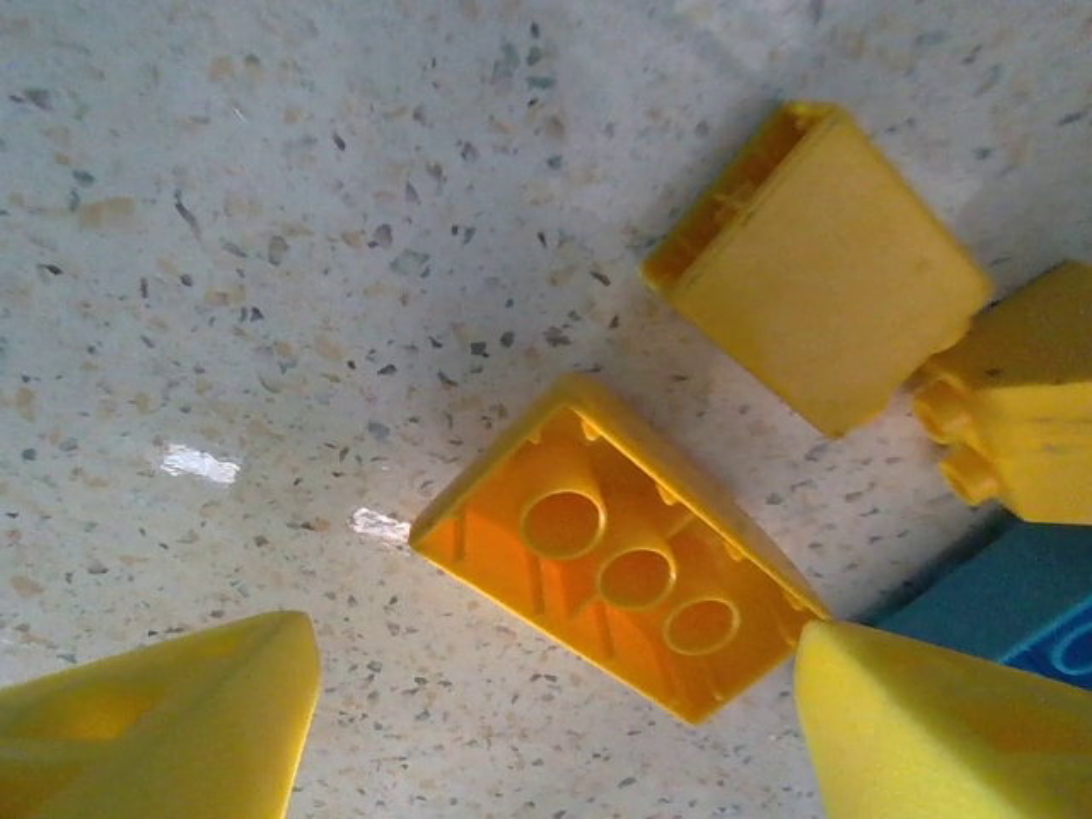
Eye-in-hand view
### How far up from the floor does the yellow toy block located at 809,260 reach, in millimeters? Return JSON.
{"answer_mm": 16}

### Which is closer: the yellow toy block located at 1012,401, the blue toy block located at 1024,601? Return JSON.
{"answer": "yellow toy block"}

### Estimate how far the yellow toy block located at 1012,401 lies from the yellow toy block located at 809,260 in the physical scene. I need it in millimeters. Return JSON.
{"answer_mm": 40}

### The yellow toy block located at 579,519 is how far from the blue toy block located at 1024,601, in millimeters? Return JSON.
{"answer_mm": 86}

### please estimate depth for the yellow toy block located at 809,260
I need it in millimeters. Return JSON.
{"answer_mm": 88}

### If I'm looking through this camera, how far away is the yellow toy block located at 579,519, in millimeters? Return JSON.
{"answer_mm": 97}

